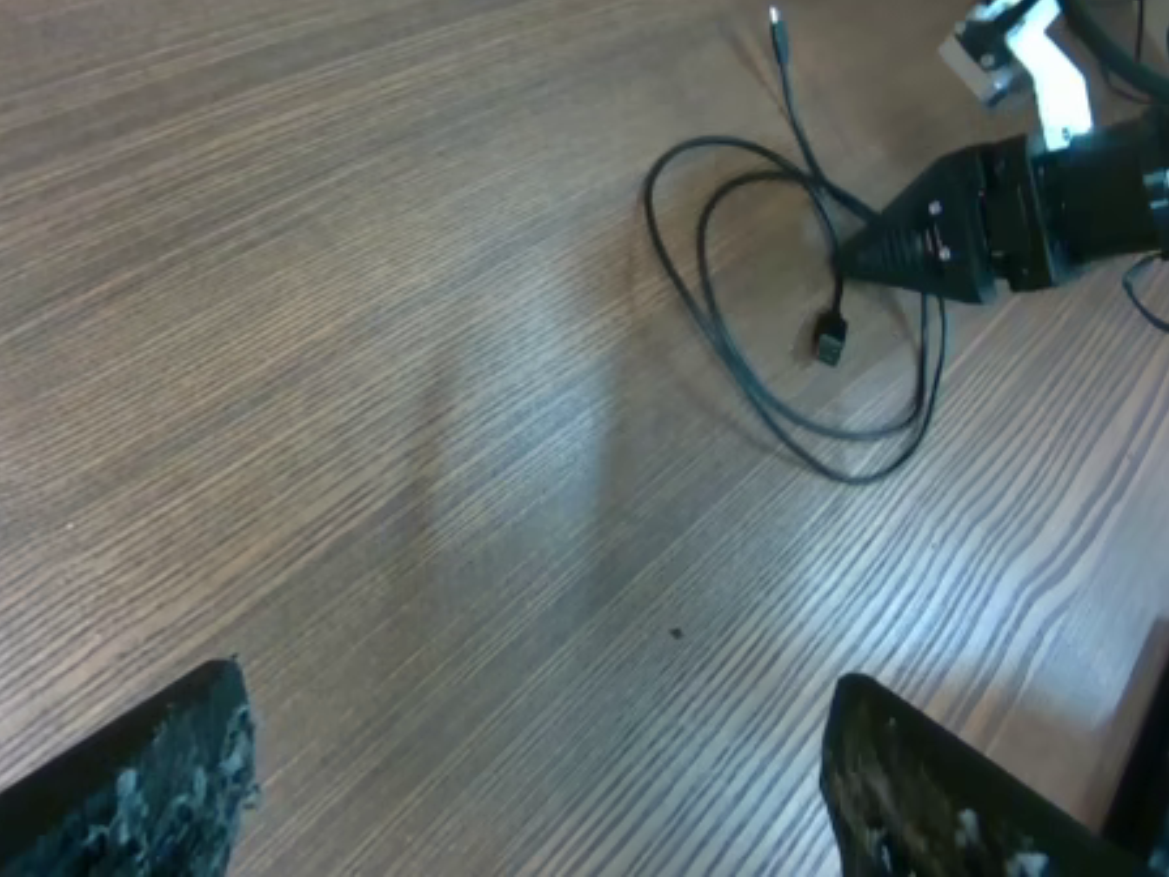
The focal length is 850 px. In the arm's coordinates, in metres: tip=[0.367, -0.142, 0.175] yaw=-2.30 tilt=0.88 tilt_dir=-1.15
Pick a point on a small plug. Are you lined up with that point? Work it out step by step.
Small plug: at (828, 324)
Where the gripper would land if lowered straight down: (265, 695)
Gap right in the image ≈ 0.254 m
Gap up in the image ≈ 0.180 m
Image right, in the arm's axes = (cos(yaw), sin(yaw)) = (cos(-2.30), sin(-2.30)) = (-0.666, -0.746)
Image up, in the arm's axes = (-sin(yaw), cos(yaw)) = (0.746, -0.666)
Move = gap right * image right + gap up * image up = 0.254 * (-0.666, -0.746) + 0.180 * (0.746, -0.666) = (-0.035, -0.309) m
New position = tip + move = (0.367, -0.142) + (-0.035, -0.309) = (0.332, -0.451) m
Distance to move = sqrt((-0.035)^2 + (-0.309)^2) = 0.311 m
Lined up (within 0.02 m)? 0.311 >= 0.02, so no
